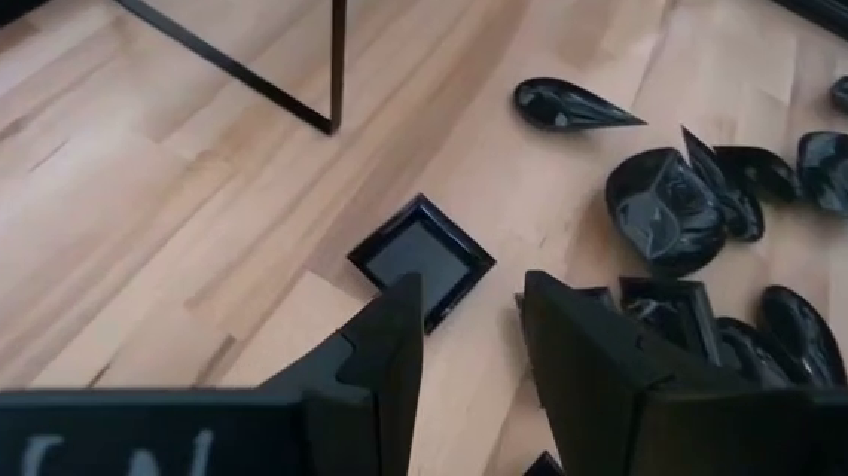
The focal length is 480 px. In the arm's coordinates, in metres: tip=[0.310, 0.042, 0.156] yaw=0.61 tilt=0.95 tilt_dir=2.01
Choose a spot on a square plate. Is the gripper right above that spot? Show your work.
Square plate: at (423, 252)
Spot straight below the gripper: (380, 424)
Error right in the picture ≈ 0.018 m
Error up in the picture ≈ 0.092 m
Picture right, in the arm's axes = (cos(yaw), sin(yaw)) = (cos(0.61), sin(0.61)) = (0.820, 0.573)
Picture up, in the arm's axes = (-sin(yaw), cos(yaw)) = (-0.573, 0.820)
Move = error right * picture right + error up * picture up = 0.018 * (0.820, 0.573) + 0.092 * (-0.573, 0.820) = (-0.038, 0.086) m
Goal = tip + move = (0.310, 0.042) + (-0.038, 0.086) = (0.272, 0.128) m
Distance to move = sqrt((-0.038)^2 + 0.086^2) = 0.094 m
Lined up (within 0.02 m)? 0.094 >= 0.02, so no
